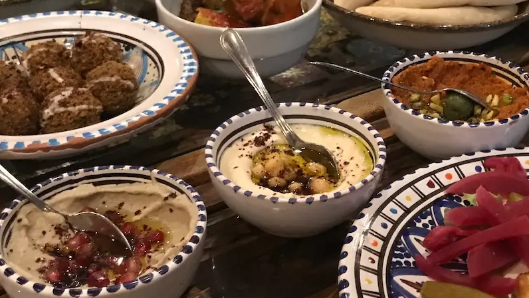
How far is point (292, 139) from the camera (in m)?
0.515
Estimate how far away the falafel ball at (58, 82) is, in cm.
53.0
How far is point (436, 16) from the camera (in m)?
0.632
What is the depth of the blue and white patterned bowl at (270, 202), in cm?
44.5
